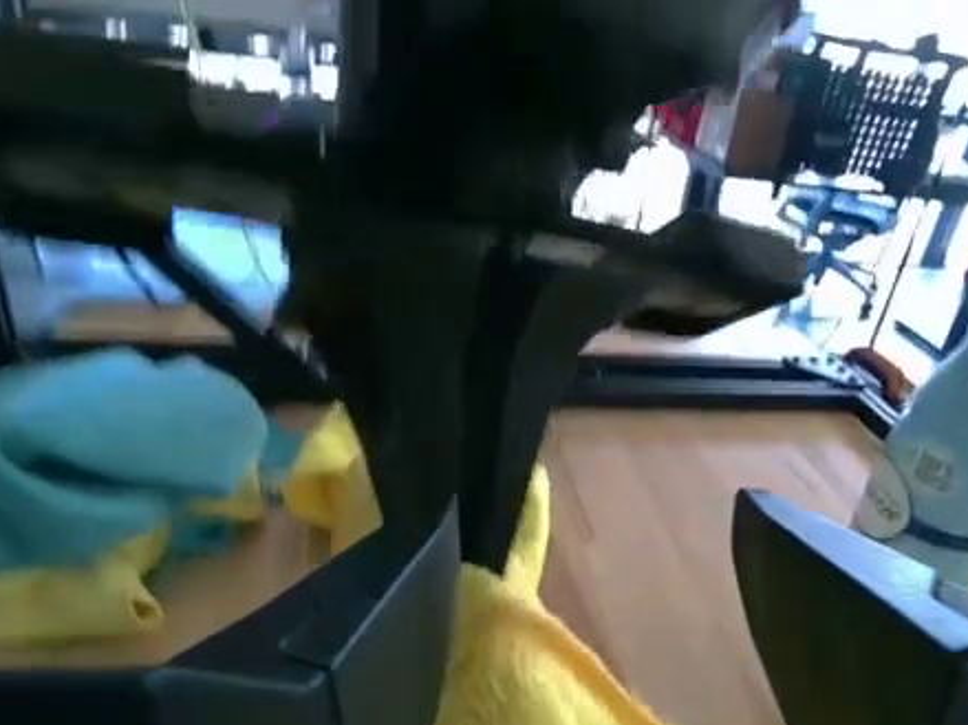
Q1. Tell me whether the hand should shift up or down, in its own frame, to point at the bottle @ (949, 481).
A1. down

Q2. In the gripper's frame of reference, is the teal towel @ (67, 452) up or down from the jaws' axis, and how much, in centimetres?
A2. 8.5 down

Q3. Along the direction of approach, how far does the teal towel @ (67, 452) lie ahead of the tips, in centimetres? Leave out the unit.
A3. 20.4

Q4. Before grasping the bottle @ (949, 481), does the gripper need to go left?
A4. no

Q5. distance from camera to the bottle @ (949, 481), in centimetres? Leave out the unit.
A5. 30.2

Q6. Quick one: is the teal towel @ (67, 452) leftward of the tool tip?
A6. yes

